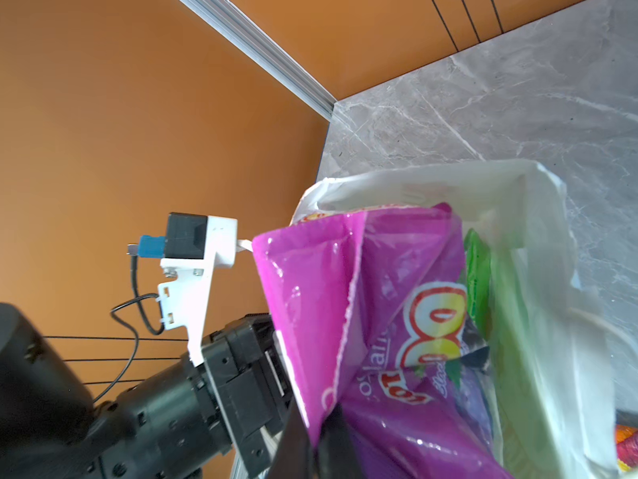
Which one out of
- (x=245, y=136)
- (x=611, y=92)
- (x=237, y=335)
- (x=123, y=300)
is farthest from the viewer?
(x=245, y=136)

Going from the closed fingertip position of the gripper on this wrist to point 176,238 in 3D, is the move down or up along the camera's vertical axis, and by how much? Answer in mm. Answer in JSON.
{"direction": "up", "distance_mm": 48}

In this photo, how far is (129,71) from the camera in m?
0.459

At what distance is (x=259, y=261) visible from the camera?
6.9cm

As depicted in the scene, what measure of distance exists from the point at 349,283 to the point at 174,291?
143mm

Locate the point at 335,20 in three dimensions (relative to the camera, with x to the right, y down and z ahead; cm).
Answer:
(3.0, -39.9, 51.2)

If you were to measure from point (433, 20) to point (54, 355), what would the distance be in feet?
2.052

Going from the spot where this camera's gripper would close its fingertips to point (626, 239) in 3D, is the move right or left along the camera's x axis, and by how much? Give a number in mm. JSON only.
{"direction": "right", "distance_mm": 330}

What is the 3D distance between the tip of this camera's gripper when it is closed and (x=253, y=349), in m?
0.062

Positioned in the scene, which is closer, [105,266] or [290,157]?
[105,266]

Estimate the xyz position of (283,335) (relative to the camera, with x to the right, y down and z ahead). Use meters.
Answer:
(-0.009, 0.023, 0.068)

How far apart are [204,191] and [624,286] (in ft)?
2.101

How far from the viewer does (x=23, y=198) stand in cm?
38.9

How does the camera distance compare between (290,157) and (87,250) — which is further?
(290,157)

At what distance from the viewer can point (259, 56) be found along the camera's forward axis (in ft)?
2.002

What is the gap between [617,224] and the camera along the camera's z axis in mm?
300

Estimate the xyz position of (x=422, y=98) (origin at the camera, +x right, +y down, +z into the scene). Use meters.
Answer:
(0.201, -0.259, 0.525)

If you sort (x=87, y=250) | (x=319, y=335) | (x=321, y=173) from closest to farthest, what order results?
(x=319, y=335) → (x=87, y=250) → (x=321, y=173)

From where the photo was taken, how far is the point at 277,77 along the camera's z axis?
0.653 meters

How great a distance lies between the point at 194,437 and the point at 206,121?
1.805 ft

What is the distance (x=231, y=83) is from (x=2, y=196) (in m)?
0.425

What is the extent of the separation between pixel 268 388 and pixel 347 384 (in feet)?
0.302

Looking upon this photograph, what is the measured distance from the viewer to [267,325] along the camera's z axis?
18.1 centimetres

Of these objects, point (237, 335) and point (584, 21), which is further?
point (584, 21)

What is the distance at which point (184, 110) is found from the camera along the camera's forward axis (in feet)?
1.715

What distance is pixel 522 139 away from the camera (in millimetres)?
384

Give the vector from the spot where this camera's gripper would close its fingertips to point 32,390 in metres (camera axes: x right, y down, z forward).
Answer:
(-0.107, 0.006, 0.006)
